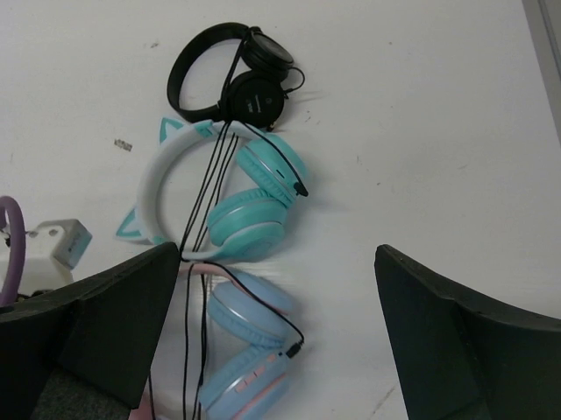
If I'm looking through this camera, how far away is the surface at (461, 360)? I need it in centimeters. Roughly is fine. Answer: About 7 cm from the camera.
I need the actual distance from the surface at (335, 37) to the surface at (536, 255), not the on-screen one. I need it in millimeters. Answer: That's roughly 370 mm.
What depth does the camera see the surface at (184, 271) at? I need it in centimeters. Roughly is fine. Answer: 41 cm, roughly.
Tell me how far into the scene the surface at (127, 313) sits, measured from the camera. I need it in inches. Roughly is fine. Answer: Close to 4 in.
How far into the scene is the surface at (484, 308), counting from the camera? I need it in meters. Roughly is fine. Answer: Roughly 0.08 m.
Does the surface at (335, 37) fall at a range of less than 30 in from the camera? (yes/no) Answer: yes
